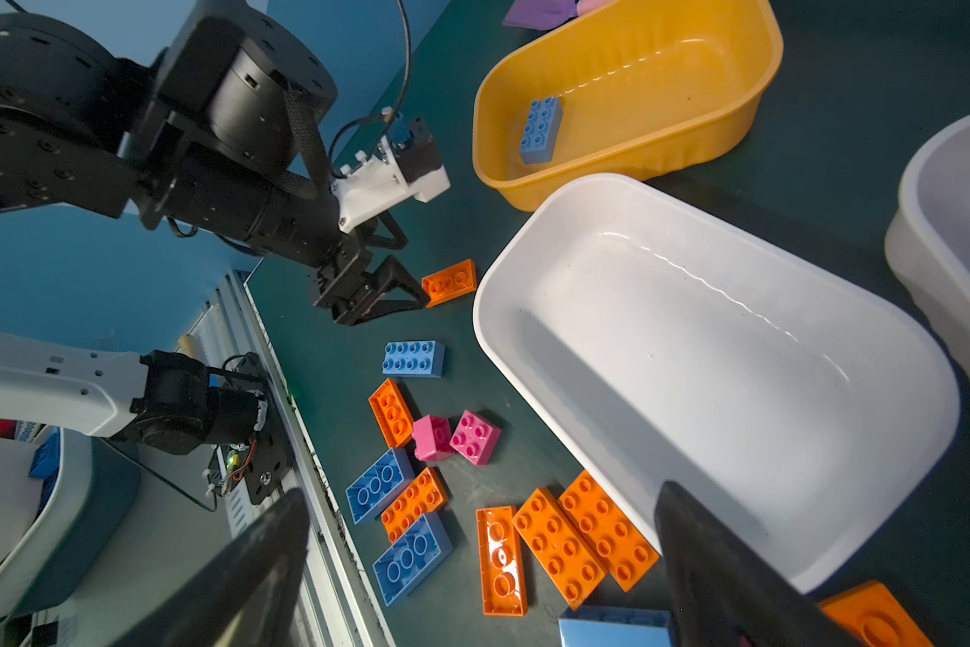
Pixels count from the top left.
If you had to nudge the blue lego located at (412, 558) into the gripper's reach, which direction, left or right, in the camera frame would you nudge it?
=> right
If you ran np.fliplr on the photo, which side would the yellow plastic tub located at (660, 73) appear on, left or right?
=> left
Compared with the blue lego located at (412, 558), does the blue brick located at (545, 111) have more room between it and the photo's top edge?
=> no
